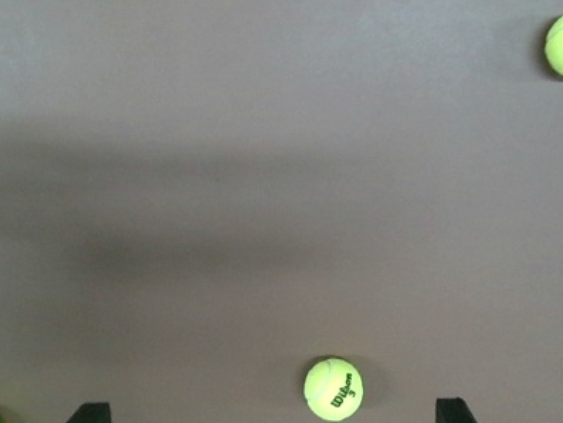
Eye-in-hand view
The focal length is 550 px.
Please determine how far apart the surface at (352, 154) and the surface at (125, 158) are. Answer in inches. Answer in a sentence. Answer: A straight line from the surface at (352, 154) to the surface at (125, 158) would be 10.1 in long.
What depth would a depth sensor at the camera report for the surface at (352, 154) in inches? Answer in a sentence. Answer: Along the camera's viewing axis, the surface at (352, 154) is 23.7 in out.
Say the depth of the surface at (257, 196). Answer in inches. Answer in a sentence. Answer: Seen from the camera, the surface at (257, 196) lies at a depth of 24.6 in.
